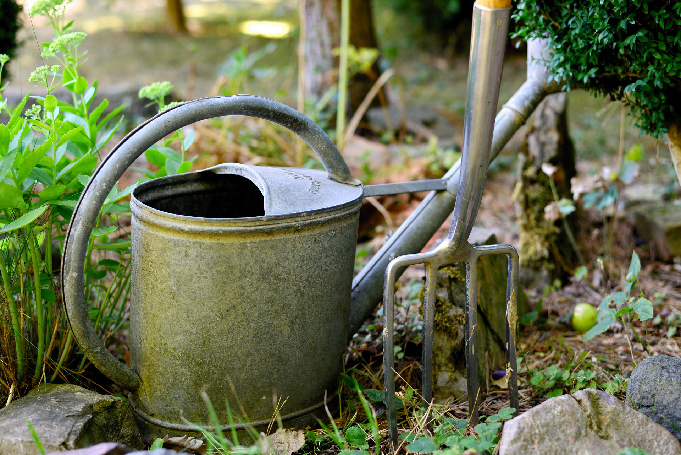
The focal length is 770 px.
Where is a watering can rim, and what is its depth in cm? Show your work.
Position in the image: (272, 196)
Opposite edges: (131, 200), (361, 194)
Apparent size = sqrt((361 - 131)**2 + (200 - 194)**2) = 230 px
Actual size ~ 26.6 cm
Depth = focal length * actual size / apparent size = 770 * 26.6 / 230 = 89.1 cm
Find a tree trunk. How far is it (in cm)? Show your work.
Position in the image: (539, 191)
Opposite edges: (543, 280), (549, 95)
Apparent size = sqrt((549 - 543)**2 + (280 - 95)**2) = 185 px
Actual size ~ 33.0 cm
Depth = focal length * actual size / apparent size = 770 * 33.0 / 185 = 137.4 cm
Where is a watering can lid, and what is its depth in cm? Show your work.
Position in the image: (294, 188)
Opposite edges: (201, 171), (361, 198)
Apparent size = sqrt((361 - 201)**2 + (198 - 171)**2) = 162 px
Actual size ~ 18.9 cm
Depth = focal length * actual size / apparent size = 770 * 18.9 / 162 = 89.8 cm
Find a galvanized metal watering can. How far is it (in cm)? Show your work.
Position in the image: (227, 275)
Opposite edges: (194, 428), (262, 98)
Apparent size = sqrt((262 - 194)**2 + (428 - 98)**2) = 337 px
Actual size ~ 38.3 cm
Depth = focal length * actual size / apparent size = 770 * 38.3 / 337 = 87.5 cm
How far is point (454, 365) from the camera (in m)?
1.040
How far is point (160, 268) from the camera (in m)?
0.853
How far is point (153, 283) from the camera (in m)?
0.863
